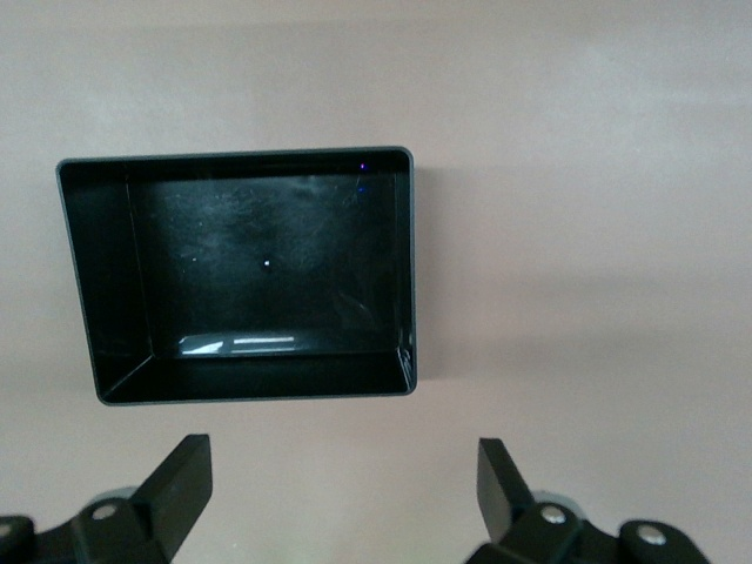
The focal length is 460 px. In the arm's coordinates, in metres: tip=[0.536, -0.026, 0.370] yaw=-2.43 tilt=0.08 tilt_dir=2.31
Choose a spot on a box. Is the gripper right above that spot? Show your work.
Box: pixel (241, 275)
Where the gripper would land: (365, 274)
Offset right in the image ~ -0.140 m
Offset up in the image ~ 0.000 m
Image right, in the arm's axes = (cos(yaw), sin(yaw)) = (cos(-2.43), sin(-2.43)) = (-0.757, -0.653)
Image up, in the arm's axes = (-sin(yaw), cos(yaw)) = (0.653, -0.757)
Move = offset right * image right + offset up * image up = -0.140 * (-0.757, -0.653) + 0.000 * (0.653, -0.757) = (0.106, 0.091) m
Target = tip + move = (0.536, -0.026) + (0.106, 0.091) = (0.642, 0.065) m
Distance to move = sqrt(0.106**2 + 0.091**2) = 0.140 m
Lined up (within 0.02 m)? 0.140 >= 0.02, so no
